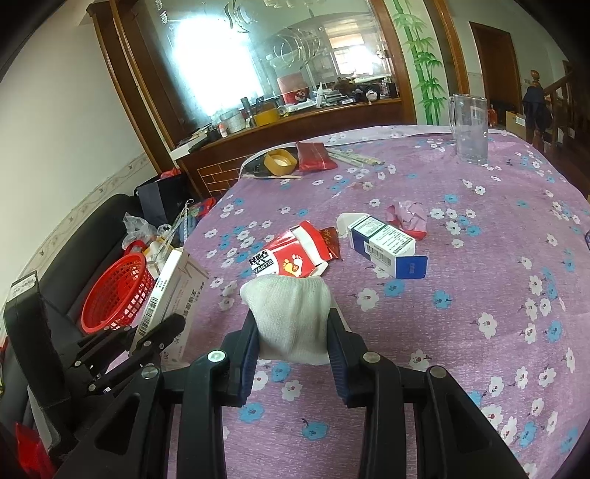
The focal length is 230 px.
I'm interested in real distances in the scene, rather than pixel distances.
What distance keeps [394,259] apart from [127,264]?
0.524 m

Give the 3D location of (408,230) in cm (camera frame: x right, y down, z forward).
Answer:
(14.1, -2.9, 24.6)

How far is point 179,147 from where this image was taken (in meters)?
1.017

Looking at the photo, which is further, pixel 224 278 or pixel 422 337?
pixel 224 278

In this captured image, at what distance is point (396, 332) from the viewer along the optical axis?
179 millimetres

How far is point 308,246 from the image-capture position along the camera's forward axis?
25.5 centimetres

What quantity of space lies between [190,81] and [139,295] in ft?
4.218

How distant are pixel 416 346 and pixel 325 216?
8.96 inches

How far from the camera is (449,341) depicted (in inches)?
5.98

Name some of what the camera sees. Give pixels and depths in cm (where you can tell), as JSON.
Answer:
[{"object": "crumpled white cloth wad", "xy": [290, 317], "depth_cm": 10.7}, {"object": "dark sofa", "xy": [92, 228]}, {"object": "crumpled pink wrapper", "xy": [408, 215], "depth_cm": 24.0}]

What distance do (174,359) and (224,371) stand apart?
155 millimetres

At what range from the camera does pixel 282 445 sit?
134 mm

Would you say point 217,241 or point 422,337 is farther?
point 217,241

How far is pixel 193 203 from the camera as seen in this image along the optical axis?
1.230m

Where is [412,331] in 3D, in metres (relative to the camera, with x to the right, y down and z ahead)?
(0.109, 0.069, 0.174)

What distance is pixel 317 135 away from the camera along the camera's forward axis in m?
0.792

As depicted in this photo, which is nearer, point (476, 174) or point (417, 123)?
point (476, 174)

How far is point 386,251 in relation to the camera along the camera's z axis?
21.1cm
